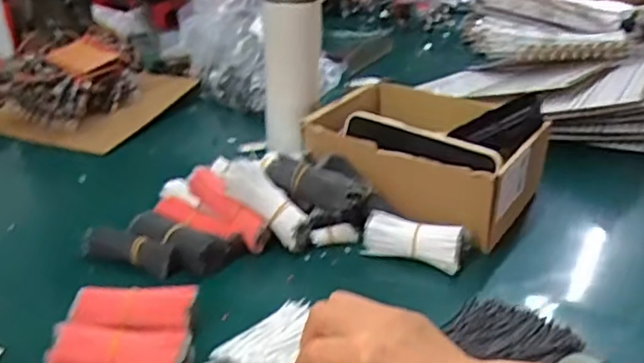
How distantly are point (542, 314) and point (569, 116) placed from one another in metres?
0.344

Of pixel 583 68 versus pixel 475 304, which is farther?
pixel 583 68

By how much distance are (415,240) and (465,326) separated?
0.102 m

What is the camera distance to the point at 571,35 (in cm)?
122.4

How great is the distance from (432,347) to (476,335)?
0.114 m

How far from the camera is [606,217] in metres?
0.630

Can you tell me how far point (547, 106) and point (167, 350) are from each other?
55.0 cm

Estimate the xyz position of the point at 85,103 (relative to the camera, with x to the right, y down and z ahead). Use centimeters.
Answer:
(-28.7, -9.5, 74.5)

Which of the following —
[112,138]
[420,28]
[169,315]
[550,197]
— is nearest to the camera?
[169,315]

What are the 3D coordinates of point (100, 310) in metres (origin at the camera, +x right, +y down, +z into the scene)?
(-0.163, 0.095, 0.451)

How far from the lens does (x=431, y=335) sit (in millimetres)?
364

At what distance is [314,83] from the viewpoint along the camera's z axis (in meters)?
0.667

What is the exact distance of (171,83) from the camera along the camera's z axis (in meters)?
0.867

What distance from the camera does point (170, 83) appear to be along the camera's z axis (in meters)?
0.865

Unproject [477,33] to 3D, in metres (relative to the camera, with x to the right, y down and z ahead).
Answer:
(0.301, -0.286, 1.181)

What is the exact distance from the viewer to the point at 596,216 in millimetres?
632

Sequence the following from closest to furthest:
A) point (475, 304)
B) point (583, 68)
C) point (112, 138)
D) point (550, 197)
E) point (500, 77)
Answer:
point (475, 304)
point (550, 197)
point (112, 138)
point (583, 68)
point (500, 77)

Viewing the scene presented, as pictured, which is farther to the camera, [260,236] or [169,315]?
[260,236]

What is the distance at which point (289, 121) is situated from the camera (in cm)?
70.1

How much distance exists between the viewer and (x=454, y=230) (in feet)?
1.764

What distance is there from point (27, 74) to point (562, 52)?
72.8 centimetres

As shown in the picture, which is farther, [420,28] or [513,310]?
[420,28]

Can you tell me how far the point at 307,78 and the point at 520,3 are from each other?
77.4 centimetres
